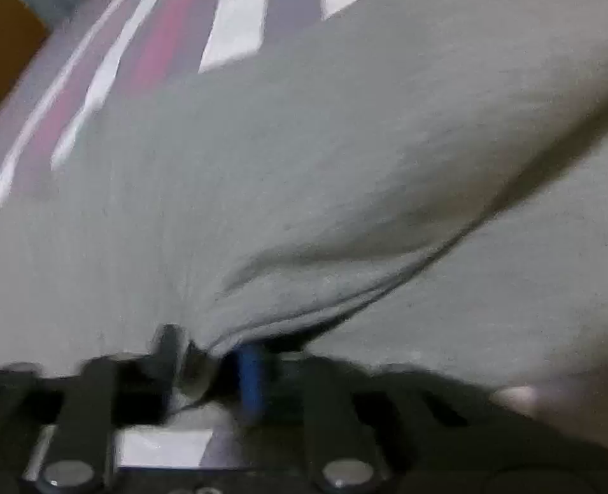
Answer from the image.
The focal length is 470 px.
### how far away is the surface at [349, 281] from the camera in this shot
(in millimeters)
142mm.

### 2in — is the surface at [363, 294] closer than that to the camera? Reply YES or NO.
NO.

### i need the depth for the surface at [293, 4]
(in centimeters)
34.1cm.

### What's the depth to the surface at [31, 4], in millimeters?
1711mm.

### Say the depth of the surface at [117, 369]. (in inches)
3.6in.

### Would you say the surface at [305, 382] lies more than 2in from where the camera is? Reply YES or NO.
YES.

